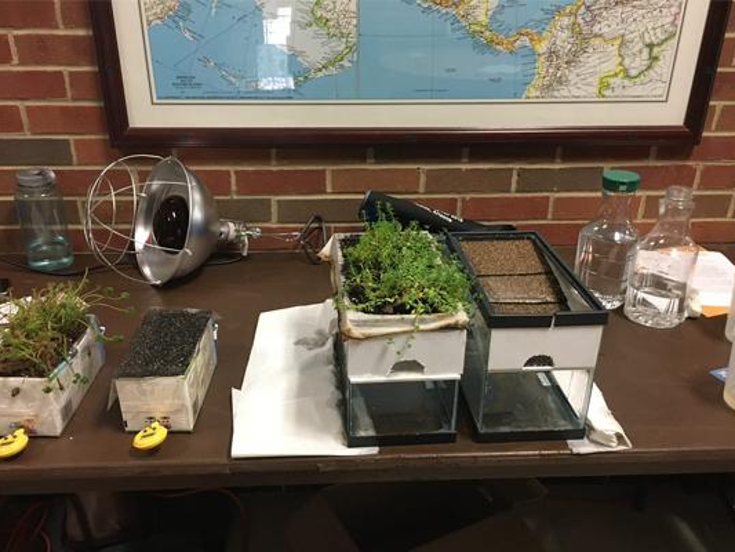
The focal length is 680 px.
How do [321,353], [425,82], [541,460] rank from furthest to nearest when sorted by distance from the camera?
[425,82] > [321,353] > [541,460]

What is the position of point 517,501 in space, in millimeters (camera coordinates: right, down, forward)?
(283, 425, 1290)

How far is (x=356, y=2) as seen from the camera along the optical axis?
1.39 m

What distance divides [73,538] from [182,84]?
103 cm

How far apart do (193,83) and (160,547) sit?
3.46ft

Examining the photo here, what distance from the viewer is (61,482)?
36.1 inches

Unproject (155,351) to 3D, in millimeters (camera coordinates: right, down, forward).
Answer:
(-306, 108, 985)

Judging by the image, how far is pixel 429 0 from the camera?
54.9 inches

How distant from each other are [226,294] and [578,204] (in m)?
0.85

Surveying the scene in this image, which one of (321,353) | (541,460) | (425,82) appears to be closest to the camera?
(541,460)

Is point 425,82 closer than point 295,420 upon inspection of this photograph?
No

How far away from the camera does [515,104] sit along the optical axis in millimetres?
1498

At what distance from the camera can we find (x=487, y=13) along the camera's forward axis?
142 cm

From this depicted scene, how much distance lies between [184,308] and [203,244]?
0.65 feet

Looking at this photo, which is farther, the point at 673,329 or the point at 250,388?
the point at 673,329

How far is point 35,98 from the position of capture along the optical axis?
1.45m

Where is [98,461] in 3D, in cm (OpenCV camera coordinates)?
(-36, 25, 92)

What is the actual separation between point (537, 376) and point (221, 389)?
50 centimetres

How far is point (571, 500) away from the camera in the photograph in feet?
6.34

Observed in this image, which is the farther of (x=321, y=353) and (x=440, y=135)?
(x=440, y=135)

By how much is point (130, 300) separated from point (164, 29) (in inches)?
21.9

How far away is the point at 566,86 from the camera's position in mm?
1494

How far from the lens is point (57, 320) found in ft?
3.32
